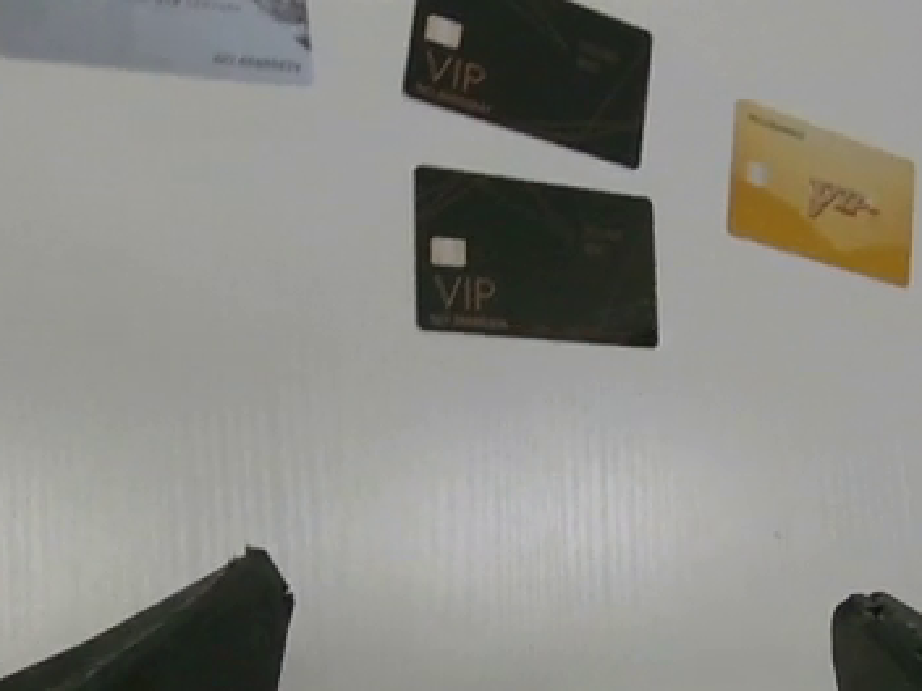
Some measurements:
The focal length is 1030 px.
left or right from the fingertips to the gold card near [818, 194] ... right
end effector tip to the black card near [512, 56] distance ... 253 mm
forward reach from the gripper tips to the gold card near [818, 194] ... 256 mm
